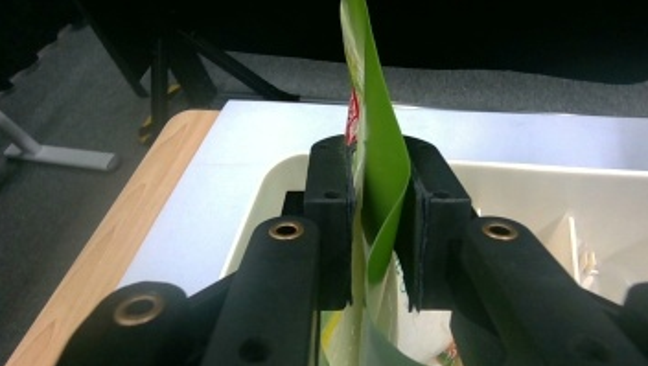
Q1. Need the camera-distance difference: point column 102, row 19 minus point column 483, row 179. Measure in cm. Digits only.
A1. 91.9

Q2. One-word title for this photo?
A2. Gripping

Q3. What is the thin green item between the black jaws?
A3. A plastic packet or bag

Q4. Do you think point column 503, row 271 or point column 148, row 120 is closer to the camera?
A4. point column 503, row 271

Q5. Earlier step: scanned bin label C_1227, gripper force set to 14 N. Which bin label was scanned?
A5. C_1227

Q6. Is point column 520, row 190 less than 30 centimetres out from the lens? True or false?
A6. true

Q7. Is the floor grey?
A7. Yes, the floor is grey.

Q8. Please report the distance between the lens and the bin near column 619, row 210. Measure in cm. Digits only.
A8. 19.7

